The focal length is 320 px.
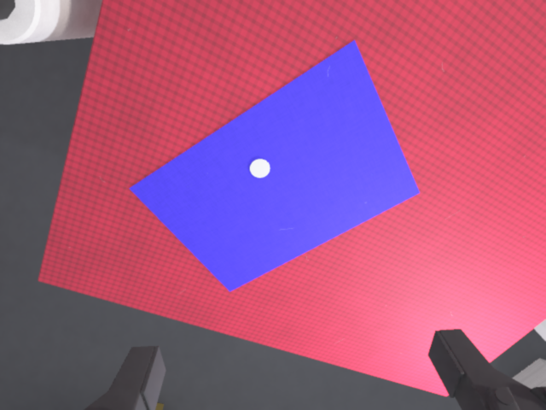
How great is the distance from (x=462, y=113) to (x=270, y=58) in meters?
0.243

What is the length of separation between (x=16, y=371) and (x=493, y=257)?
2.149m

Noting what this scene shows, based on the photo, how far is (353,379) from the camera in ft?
6.103

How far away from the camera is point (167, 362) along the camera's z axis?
65.89 inches

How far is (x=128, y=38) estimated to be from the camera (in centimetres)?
32.6

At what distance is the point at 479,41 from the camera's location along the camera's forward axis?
1.146 ft

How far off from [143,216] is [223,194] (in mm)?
114

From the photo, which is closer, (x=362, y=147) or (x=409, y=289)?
(x=362, y=147)

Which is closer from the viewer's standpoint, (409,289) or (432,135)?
(432,135)

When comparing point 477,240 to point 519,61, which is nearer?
point 519,61

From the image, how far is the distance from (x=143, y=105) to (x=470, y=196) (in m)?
0.445

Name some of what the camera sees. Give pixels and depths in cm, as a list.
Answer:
- coin [259, 167]: 40.3 cm

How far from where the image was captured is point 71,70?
0.965 m

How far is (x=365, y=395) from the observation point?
195.3cm

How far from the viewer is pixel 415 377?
66.0 cm

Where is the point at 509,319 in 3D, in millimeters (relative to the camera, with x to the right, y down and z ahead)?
(438, 212, 588)

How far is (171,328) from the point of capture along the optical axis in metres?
1.548

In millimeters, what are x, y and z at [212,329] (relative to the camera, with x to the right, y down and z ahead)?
(-104, 214, 549)
